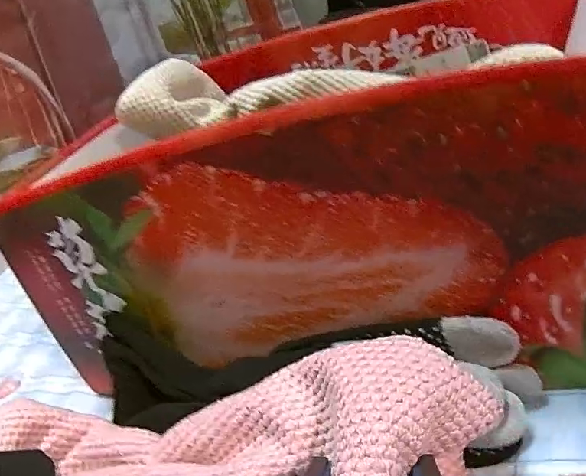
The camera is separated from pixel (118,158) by 216mm.
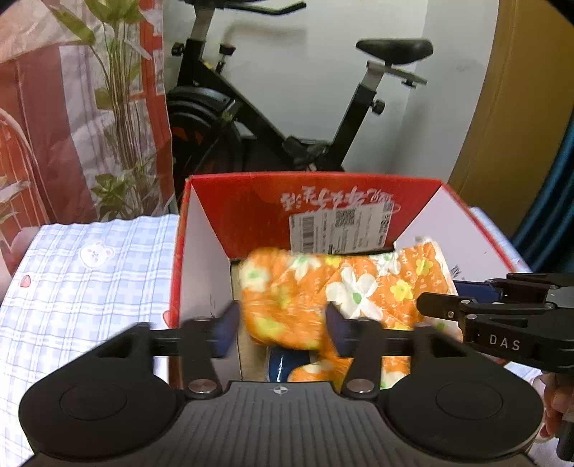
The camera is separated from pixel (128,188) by 639mm.
